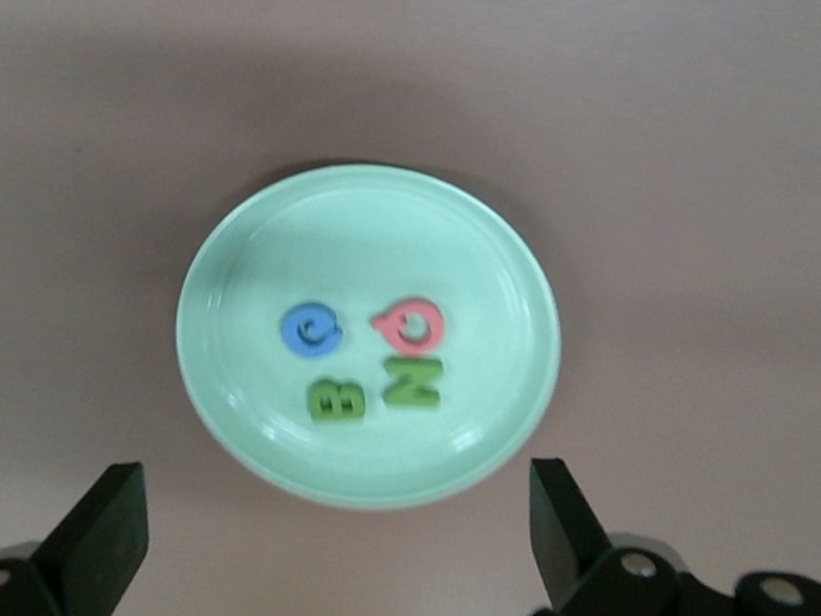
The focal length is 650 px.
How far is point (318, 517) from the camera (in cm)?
40.5
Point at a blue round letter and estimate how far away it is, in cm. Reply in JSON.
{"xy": [313, 327], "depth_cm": 35.6}
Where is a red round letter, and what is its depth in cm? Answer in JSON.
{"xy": [411, 325], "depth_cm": 35.6}
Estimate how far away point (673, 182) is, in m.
0.327
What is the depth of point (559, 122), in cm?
32.1
